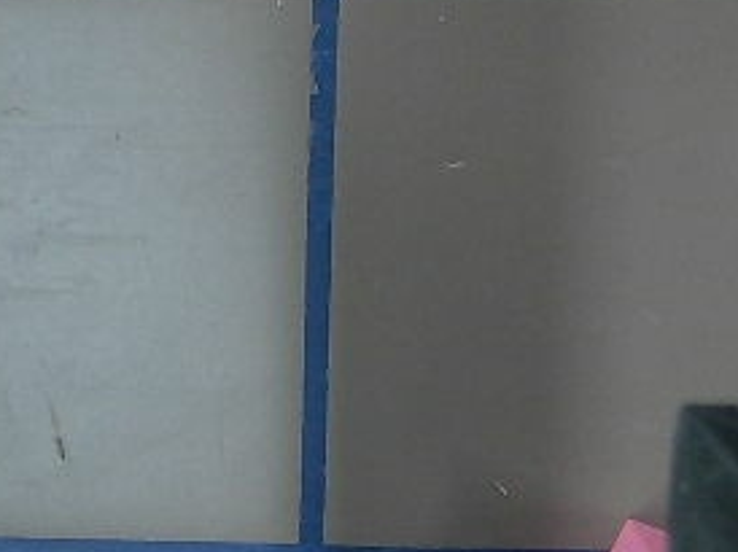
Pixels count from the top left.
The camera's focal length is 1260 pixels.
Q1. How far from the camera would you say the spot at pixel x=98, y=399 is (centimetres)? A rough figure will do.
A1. Around 50 centimetres.

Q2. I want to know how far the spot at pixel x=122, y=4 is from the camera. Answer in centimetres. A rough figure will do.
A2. Depth: 45 centimetres.

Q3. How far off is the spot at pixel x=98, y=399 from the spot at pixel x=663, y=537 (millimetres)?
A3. Best guess: 228 millimetres.

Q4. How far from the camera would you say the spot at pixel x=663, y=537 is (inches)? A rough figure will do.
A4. 21 inches from the camera.

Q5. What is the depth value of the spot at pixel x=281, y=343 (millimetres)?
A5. About 497 millimetres.

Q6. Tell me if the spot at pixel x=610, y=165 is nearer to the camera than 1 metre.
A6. Yes.

